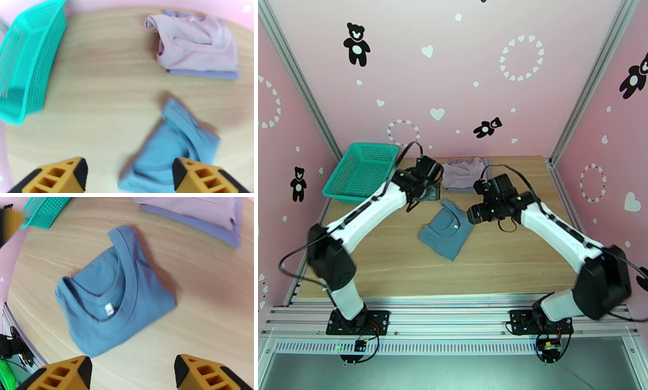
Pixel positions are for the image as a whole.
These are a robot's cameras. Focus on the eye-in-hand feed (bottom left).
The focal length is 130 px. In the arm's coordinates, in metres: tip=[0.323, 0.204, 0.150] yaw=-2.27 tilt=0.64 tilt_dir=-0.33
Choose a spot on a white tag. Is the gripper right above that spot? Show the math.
White tag: pixel (109, 308)
Spot straight below the gripper: (154, 333)
Gap right in the picture ≈ -0.077 m
Gap up in the picture ≈ 0.045 m
Picture right, in the arm's axes = (cos(yaw), sin(yaw)) = (cos(-2.27), sin(-2.27)) = (-0.644, -0.765)
Picture up, in the arm's axes = (-sin(yaw), cos(yaw)) = (0.765, -0.644)
Move = gap right · picture right + gap up · picture up = -0.077 · (-0.644, -0.765) + 0.045 · (0.765, -0.644) = (0.084, 0.030) m
Target = tip + move = (0.323, 0.204) + (0.084, 0.030) = (0.407, 0.234) m
Length of the move = √(0.084² + 0.030²) = 0.089 m
Lined up (within 0.02 m)? 0.089 ≥ 0.02, so no
